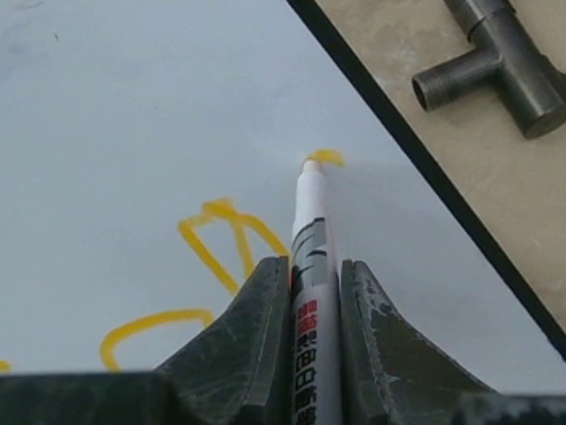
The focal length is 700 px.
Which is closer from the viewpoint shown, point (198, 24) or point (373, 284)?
point (373, 284)

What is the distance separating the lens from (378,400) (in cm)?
7.5

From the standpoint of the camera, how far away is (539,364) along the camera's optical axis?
0.224 metres

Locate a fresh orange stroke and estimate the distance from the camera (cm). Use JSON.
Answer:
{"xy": [325, 156], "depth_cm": 18.1}

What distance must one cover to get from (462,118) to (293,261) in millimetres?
233

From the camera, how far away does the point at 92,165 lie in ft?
0.565

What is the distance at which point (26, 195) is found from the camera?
0.173 metres

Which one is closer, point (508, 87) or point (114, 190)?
point (114, 190)

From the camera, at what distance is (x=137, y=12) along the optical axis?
16.0cm

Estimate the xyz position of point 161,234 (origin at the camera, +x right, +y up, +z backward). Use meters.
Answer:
(-0.031, -0.005, -0.183)

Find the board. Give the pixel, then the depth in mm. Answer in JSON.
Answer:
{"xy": [36, 132], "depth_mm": 167}

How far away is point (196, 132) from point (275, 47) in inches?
1.13

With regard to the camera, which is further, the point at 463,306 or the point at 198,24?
the point at 463,306

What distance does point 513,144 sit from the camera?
334 millimetres

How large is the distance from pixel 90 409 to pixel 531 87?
31.1 cm

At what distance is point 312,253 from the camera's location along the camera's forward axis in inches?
5.47

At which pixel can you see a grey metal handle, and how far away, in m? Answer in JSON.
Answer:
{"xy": [533, 78], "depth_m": 0.312}

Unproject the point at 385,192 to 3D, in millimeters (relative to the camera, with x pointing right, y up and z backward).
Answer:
(28, 6, -188)

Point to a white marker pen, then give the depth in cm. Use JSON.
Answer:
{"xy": [309, 277], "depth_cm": 12.6}

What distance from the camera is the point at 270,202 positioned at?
0.605ft

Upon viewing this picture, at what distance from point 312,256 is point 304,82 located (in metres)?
0.054
